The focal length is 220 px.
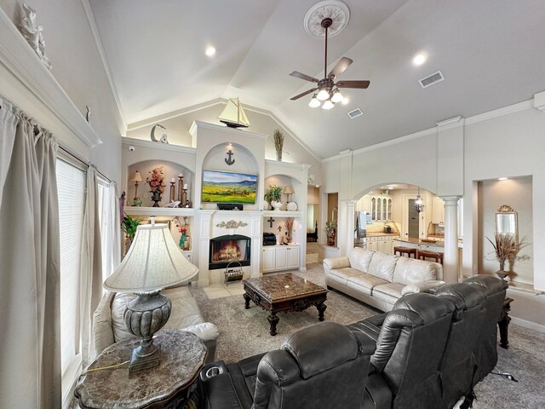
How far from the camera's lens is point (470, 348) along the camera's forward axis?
190cm

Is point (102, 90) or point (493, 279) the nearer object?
point (493, 279)

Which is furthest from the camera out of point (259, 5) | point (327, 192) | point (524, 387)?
point (327, 192)

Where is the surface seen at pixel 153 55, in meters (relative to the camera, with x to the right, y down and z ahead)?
(-1.63, -2.04, 3.08)

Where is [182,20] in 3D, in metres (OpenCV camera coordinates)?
(-1.06, -2.17, 2.64)

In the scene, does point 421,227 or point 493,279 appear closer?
point 493,279

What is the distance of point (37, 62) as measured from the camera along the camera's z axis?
3.44 feet

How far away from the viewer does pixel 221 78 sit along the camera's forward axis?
16.0 feet

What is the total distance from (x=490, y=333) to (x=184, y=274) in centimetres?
301

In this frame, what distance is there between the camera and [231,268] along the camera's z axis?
5395 millimetres

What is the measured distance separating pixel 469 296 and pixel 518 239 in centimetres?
356

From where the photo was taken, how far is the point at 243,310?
3.80 m

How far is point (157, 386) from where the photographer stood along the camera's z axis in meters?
1.18

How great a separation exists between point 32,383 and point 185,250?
4.13m

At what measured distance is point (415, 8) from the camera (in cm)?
299

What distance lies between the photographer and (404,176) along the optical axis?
530cm

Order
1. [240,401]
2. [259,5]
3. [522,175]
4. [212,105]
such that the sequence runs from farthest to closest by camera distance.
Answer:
[212,105] > [522,175] > [259,5] > [240,401]

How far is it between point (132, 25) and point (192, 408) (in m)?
3.57

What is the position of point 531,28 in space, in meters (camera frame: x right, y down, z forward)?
(3.22, -2.18, 2.78)

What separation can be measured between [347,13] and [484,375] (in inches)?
177

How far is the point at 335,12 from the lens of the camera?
3.02 metres

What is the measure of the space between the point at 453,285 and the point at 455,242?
3.34 metres
